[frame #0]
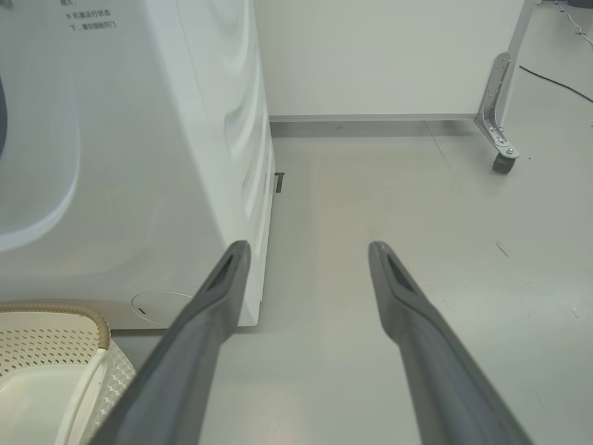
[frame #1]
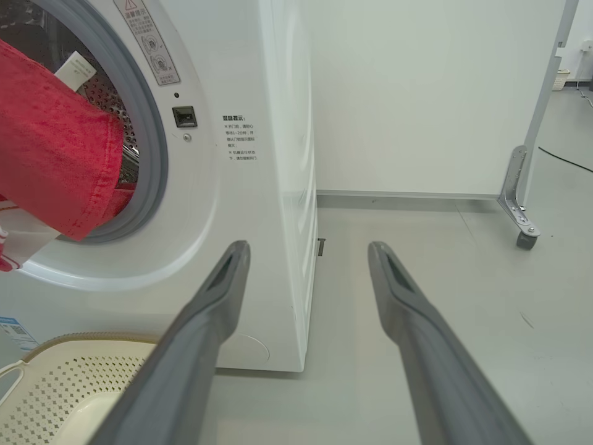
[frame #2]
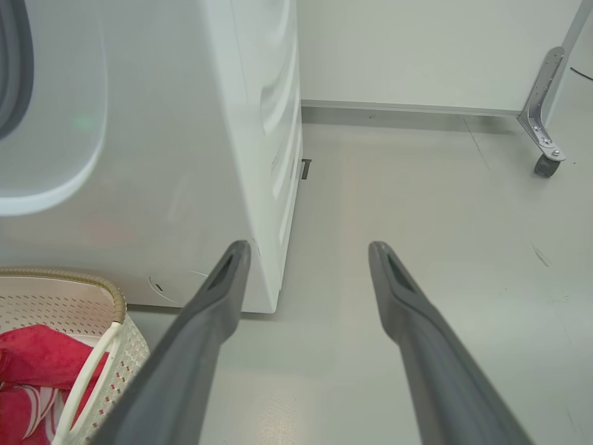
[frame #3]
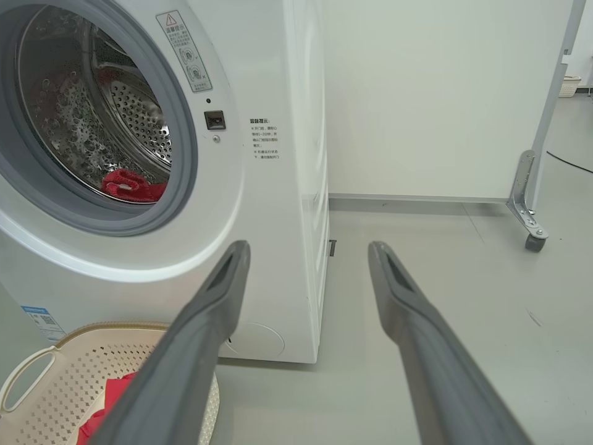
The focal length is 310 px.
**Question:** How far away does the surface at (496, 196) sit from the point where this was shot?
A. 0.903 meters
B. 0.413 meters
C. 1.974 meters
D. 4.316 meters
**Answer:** A

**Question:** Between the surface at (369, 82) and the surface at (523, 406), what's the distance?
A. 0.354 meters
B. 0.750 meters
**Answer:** B

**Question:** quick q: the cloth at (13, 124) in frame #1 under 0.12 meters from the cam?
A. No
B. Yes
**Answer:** A

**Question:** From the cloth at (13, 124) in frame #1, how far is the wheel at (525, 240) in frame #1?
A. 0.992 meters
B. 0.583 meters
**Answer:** A

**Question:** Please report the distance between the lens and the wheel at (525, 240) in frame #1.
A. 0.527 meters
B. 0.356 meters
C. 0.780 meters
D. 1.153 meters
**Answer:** C

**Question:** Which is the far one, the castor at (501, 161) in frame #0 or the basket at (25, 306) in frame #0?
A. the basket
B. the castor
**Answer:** B

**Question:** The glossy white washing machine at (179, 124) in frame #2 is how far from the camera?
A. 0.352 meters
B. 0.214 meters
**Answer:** B

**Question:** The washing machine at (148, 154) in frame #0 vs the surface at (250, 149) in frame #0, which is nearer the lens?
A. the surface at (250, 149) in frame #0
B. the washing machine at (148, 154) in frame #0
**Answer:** B

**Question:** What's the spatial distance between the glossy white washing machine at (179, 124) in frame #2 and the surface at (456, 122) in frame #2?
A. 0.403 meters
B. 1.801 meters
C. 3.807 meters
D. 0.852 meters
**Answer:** D

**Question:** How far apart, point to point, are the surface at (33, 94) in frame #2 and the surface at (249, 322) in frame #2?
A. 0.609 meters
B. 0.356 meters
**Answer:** B

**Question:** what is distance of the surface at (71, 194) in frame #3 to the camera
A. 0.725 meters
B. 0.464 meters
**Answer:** B

